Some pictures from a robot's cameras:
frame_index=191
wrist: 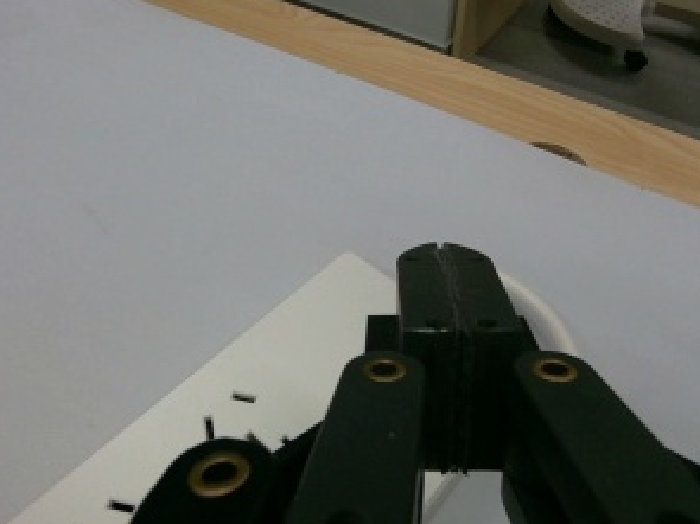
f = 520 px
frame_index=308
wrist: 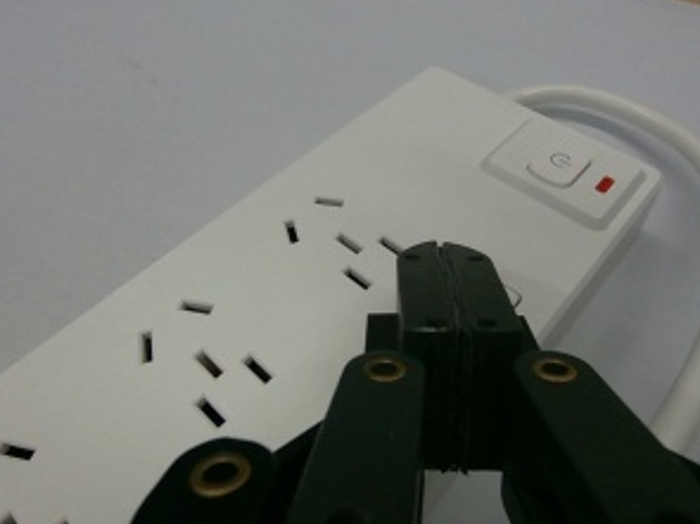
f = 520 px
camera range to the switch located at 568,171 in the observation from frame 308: 0.137 m.
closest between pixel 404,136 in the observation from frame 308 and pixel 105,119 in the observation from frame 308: Pixel 404,136 in the observation from frame 308.
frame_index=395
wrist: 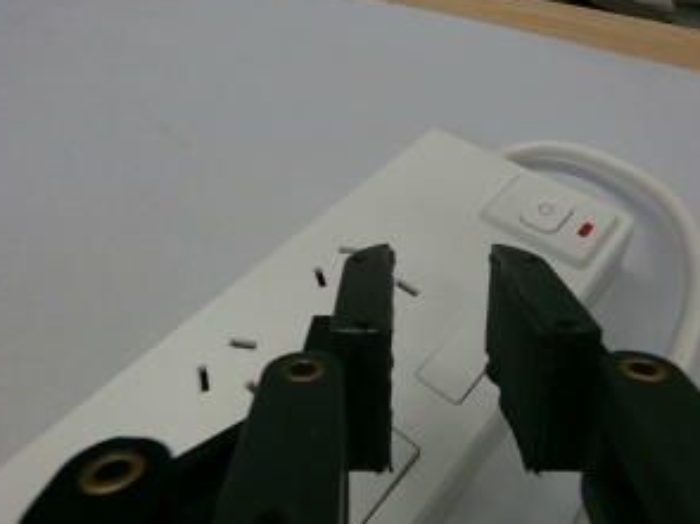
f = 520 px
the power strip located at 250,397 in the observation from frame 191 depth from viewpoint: 0.170 m.
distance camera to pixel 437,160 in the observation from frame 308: 0.147 m.
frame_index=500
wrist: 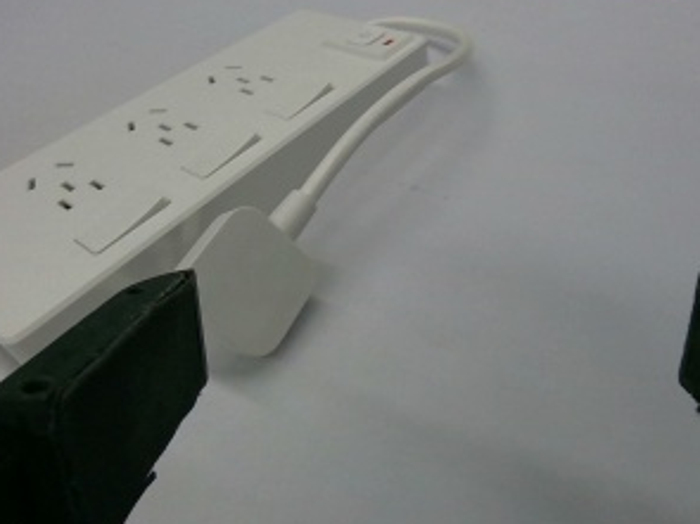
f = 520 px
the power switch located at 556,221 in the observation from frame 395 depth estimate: 0.160 m.
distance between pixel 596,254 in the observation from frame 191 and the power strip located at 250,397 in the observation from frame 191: 0.170 m.
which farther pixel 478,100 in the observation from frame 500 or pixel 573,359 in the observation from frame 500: Pixel 478,100 in the observation from frame 500.
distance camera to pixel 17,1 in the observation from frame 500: 0.422 m.
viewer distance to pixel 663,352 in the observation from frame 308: 0.131 m.
